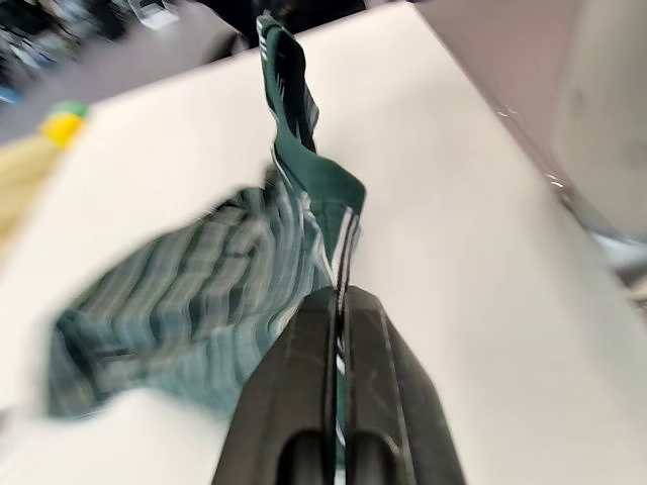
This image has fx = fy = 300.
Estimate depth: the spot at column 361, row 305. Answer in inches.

It's about 3.0 in away.

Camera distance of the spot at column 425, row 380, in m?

About 0.061 m.

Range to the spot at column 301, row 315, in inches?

About 2.9 in from the camera.

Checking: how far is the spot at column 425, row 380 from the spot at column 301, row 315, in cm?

Estimated: 3.0 cm.

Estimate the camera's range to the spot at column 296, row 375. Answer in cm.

Looks like 6.0 cm.

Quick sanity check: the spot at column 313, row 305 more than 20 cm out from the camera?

No.

